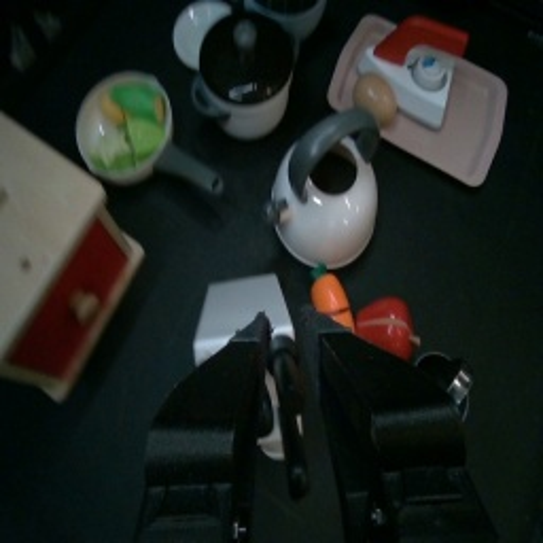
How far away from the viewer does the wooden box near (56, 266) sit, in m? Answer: roughly 0.241 m
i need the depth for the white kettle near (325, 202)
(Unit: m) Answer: roughly 0.349 m
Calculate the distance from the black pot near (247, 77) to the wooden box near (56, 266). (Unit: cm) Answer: roughly 26.7 cm
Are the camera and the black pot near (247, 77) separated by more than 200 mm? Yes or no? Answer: yes
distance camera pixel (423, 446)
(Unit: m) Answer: roughly 0.071 m
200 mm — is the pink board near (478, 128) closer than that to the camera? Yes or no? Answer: no
